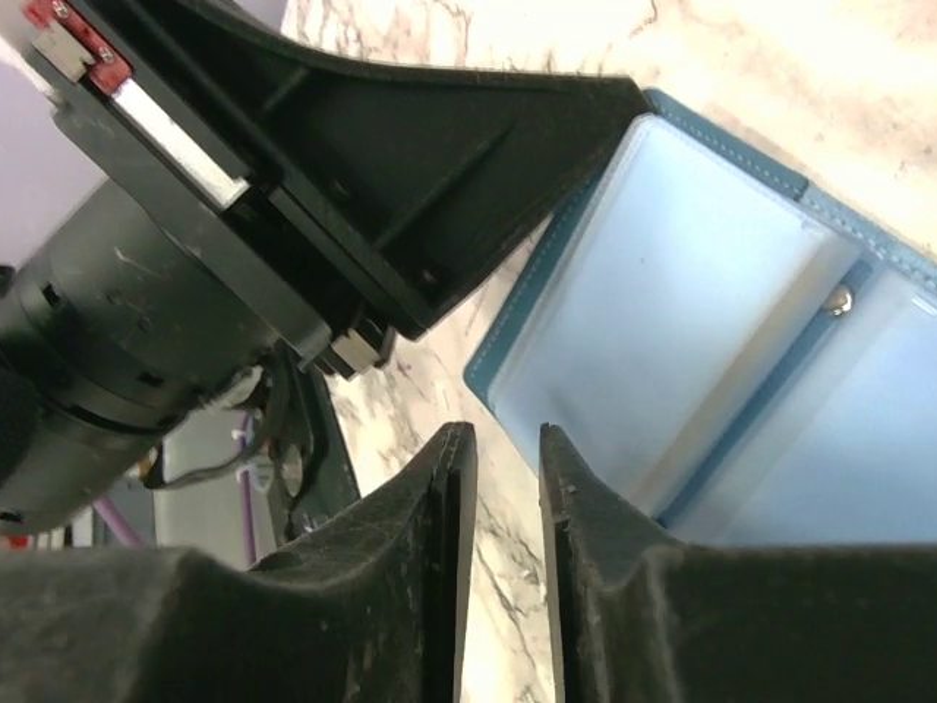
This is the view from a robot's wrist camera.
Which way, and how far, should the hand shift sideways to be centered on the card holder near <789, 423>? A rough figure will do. Estimate: 6 cm to the right.
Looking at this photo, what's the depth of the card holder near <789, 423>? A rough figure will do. Approximately 13 cm.
